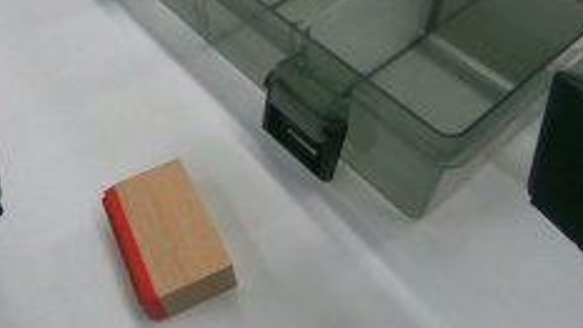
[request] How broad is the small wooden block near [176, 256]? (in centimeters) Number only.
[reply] 2.3
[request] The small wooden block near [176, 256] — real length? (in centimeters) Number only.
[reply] 3.6
